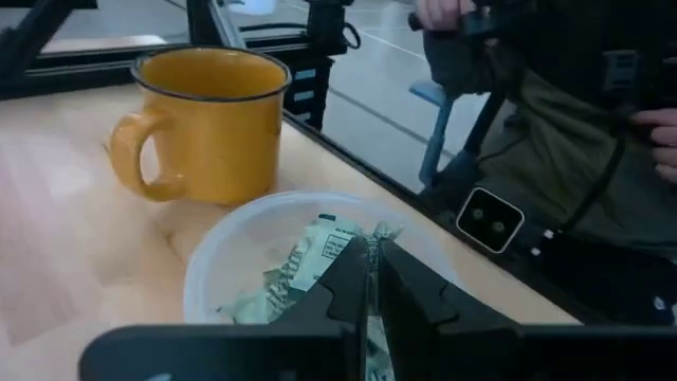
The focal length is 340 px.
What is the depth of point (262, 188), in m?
0.29
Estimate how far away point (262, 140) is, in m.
0.26
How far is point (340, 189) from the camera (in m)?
0.32
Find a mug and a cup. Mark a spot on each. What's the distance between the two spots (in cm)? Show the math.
Mug: pixel (206, 121), depth ≈ 22.6 cm
Cup: pixel (227, 143), depth ≈ 24.2 cm
Offset across the image ≈ 1.5 cm
Depth offset = 24.2 − 22.6 = 1.6 cm
Total distance = √(offset across the image² + depth offset²) = √(1.5² + 1.6²) = 2.2 cm
